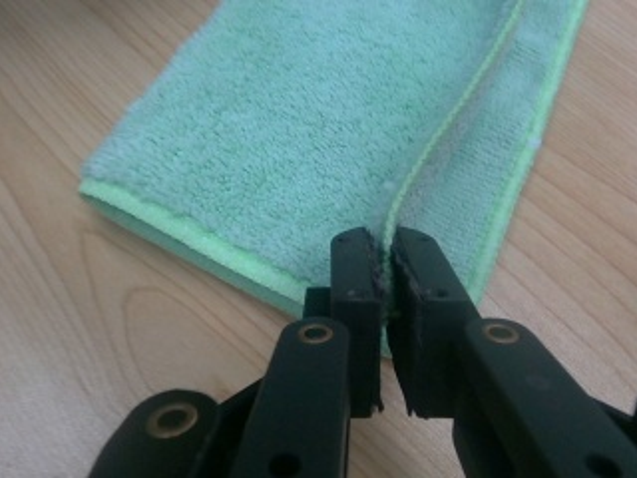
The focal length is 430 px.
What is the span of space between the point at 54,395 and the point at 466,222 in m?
0.127

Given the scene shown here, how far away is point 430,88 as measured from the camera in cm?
15.6

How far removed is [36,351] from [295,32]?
14.0cm

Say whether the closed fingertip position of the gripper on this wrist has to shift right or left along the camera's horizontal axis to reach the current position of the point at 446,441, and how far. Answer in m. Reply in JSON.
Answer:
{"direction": "right", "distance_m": 0.020}

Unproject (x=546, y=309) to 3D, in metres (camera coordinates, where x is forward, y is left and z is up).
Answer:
(0.125, -0.068, -0.021)

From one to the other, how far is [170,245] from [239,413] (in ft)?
0.283

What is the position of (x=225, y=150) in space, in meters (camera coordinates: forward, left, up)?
(0.148, 0.031, 0.030)

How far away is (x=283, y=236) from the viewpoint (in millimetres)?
128

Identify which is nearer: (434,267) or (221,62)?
(434,267)

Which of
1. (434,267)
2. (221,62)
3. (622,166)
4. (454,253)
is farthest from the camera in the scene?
(221,62)

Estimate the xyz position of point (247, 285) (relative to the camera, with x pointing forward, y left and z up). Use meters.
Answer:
(0.132, 0.021, -0.014)

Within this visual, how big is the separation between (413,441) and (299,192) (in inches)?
3.14

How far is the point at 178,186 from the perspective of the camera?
14.4cm

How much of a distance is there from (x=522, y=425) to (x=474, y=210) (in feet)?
0.278

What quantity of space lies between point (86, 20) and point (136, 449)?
190 mm

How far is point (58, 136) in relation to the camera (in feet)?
0.524

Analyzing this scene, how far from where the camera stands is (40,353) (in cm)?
12.9

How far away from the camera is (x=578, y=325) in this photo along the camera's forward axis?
123mm

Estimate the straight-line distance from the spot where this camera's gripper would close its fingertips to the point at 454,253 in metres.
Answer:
0.024

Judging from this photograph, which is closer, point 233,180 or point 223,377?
point 223,377

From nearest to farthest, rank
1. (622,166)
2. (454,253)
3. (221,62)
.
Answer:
(454,253) → (622,166) → (221,62)

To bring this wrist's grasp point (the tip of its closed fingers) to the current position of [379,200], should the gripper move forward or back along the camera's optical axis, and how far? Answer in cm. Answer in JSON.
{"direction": "forward", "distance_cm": 2.0}

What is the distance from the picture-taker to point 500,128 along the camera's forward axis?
14.4cm

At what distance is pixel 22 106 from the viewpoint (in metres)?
0.166

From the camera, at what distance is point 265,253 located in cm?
13.2

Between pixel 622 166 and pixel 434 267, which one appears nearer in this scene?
pixel 434 267

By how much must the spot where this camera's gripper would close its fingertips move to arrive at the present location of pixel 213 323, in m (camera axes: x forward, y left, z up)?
(0.018, 0.046, -0.017)
